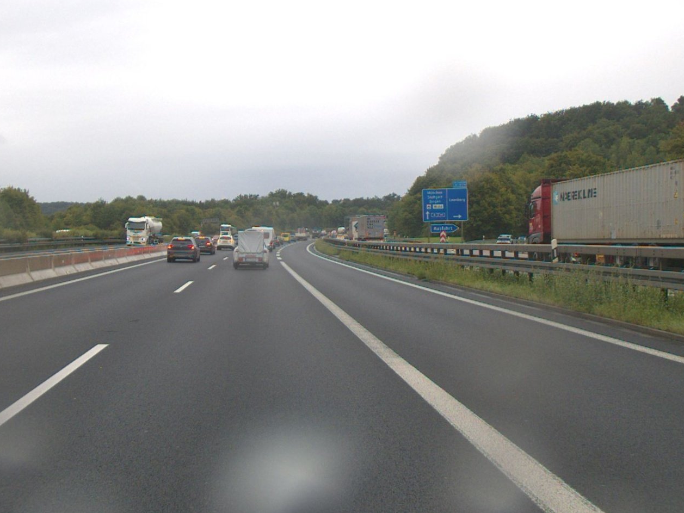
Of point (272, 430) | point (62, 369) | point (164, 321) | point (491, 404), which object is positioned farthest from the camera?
point (164, 321)

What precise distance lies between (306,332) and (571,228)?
86.1ft

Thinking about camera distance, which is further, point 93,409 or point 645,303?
point 645,303

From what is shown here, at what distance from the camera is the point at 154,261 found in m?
51.7

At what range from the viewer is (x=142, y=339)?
1306cm

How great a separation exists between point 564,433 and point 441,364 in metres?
3.95

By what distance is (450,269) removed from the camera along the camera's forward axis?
32084mm

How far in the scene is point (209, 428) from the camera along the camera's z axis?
23.5 ft

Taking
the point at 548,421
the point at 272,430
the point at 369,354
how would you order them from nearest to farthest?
the point at 272,430 → the point at 548,421 → the point at 369,354

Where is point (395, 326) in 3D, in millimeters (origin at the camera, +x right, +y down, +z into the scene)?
(936, 1164, 15565)

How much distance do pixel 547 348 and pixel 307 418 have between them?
20.8ft

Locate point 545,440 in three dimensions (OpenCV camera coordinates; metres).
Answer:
(1.55, 1.34, 6.89)

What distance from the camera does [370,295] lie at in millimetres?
24367

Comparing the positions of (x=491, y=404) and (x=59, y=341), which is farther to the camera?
(x=59, y=341)

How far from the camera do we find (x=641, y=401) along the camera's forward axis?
28.4ft

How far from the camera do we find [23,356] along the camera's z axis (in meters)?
11.0

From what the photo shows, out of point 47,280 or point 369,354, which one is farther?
point 47,280

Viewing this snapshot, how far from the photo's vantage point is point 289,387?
9056 millimetres

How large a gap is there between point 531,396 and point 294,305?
463 inches

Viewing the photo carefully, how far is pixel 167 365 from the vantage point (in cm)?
1052

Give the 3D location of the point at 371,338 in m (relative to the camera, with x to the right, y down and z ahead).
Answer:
(0.45, 1.20, 13.72)

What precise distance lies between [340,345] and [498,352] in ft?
7.39

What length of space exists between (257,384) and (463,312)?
1011cm
